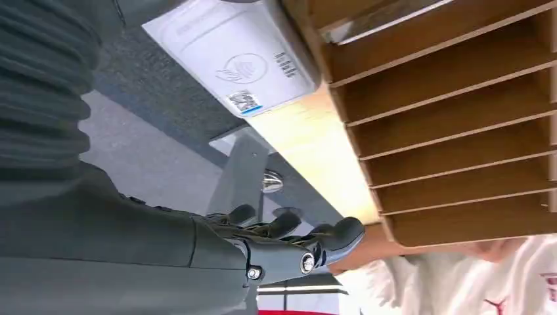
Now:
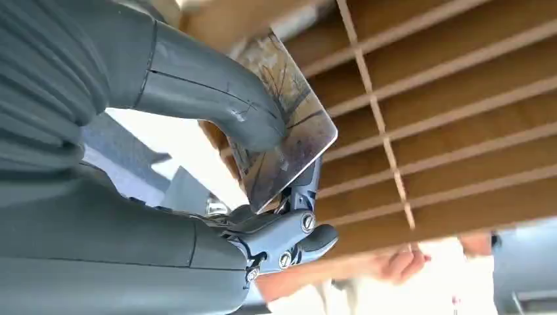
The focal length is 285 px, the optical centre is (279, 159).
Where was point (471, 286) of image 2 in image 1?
out of view
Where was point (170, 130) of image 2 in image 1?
[257, 92]
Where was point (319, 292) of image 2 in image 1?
[389, 267]
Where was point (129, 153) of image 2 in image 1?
[189, 131]
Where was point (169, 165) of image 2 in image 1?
[225, 141]
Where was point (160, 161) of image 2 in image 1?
[217, 137]
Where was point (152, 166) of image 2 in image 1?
[210, 142]
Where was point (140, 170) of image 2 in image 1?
[199, 147]
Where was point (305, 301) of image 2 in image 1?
[375, 274]
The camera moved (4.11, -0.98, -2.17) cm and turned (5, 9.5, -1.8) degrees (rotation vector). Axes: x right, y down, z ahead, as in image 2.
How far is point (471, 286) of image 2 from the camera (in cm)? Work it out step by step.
In image 1: out of view, so can't triangulate
Depth ≈ 75.9 cm
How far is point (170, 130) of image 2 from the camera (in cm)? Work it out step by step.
In image 1: (257, 92)
Lens distortion: small
Without the rotation = (257, 92) rotated by (-5, -9.5, 1.8) degrees = (211, 115)
Disparity in x = 211 - 170 = 41 px
Pixels from centre = 211 - 279 = -68 px
Depth = (focal length × move right - pixels from centre × move ahead) / disparity = (285 × 4.11 - (-68) × (-2.17)) / 41 = (1171.35 - 147.56) / 41 = 1023.79 / 41 = 25.0 cm
